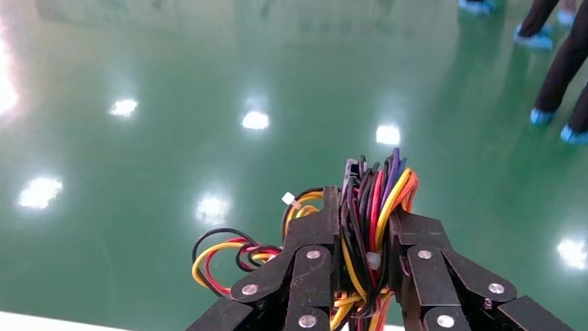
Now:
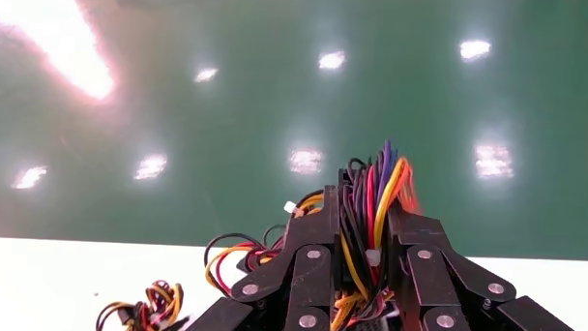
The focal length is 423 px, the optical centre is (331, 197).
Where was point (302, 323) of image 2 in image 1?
on the gripper
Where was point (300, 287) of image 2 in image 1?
on the gripper
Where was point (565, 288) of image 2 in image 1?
out of view
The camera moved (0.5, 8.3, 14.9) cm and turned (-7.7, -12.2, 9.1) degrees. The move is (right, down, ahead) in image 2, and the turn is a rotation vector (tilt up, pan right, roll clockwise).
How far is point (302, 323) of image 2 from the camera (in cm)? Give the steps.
Same point in image 1: it moves with the camera, so can't triangulate
Estimated depth ≈ 8.8 cm
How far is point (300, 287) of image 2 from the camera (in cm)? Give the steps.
Same point in image 1: it moves with the camera, so can't triangulate
Estimated depth ≈ 10.0 cm
